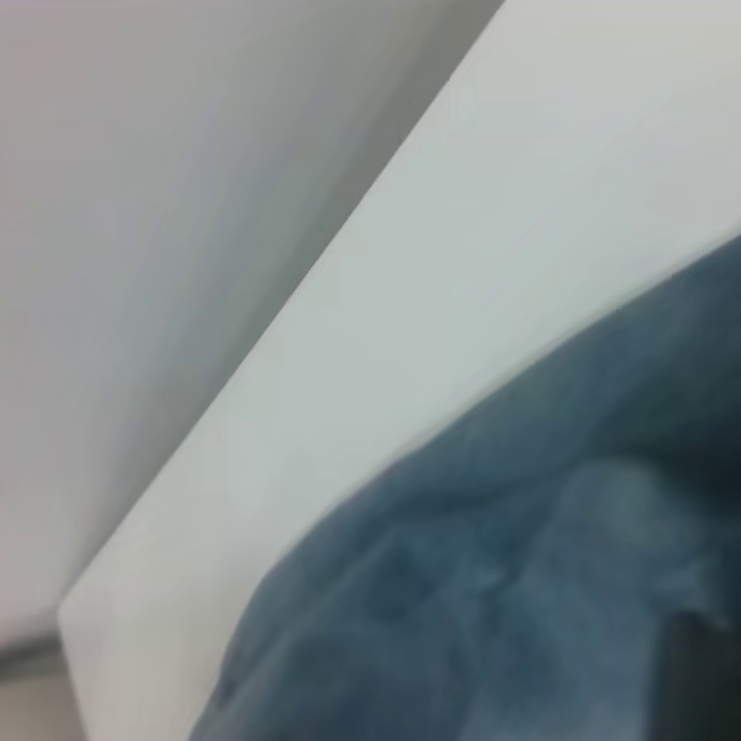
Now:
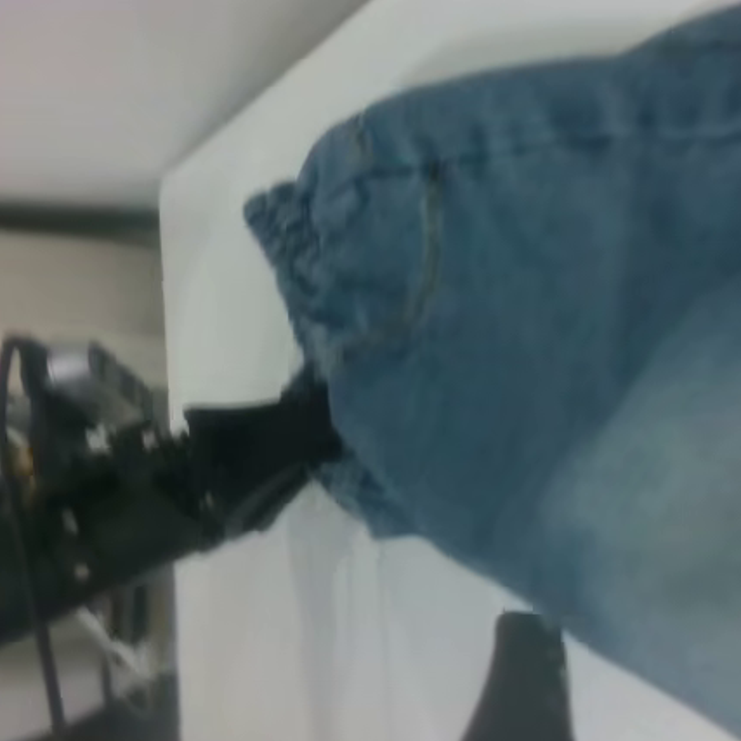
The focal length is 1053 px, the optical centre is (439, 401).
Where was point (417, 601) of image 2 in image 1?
out of view
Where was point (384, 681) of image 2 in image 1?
out of view
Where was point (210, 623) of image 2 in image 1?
out of view
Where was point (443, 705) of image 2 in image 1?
out of view
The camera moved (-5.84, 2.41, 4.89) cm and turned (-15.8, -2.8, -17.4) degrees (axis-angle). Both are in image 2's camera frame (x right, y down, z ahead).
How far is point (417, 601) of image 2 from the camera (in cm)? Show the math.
Same point in image 1: out of view, so can't triangulate
Depth by eye ≈ 49.6 cm
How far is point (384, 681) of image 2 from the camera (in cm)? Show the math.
Same point in image 1: out of view, so can't triangulate
Depth by eye ≈ 53.3 cm
